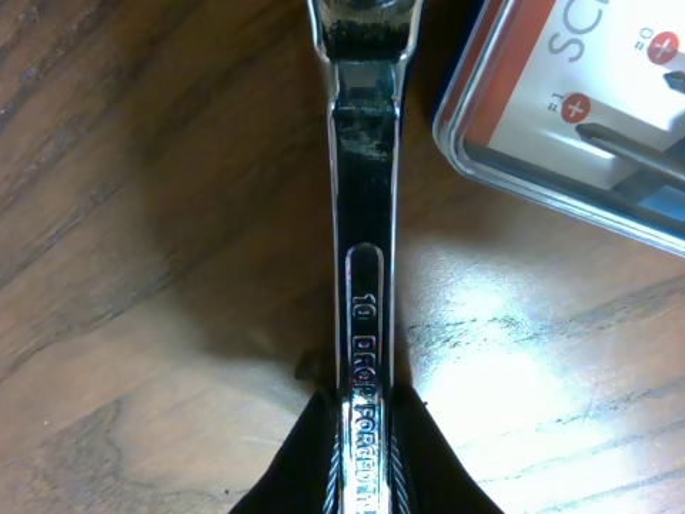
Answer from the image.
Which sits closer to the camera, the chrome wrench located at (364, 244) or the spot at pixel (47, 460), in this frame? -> chrome wrench located at (364, 244)
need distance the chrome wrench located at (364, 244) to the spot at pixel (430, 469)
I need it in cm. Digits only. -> 3.3
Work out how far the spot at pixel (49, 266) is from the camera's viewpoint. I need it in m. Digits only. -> 0.085
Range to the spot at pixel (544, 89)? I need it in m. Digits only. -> 0.065
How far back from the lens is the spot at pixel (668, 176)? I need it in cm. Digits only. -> 6.8
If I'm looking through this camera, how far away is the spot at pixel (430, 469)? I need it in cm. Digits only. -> 6.3
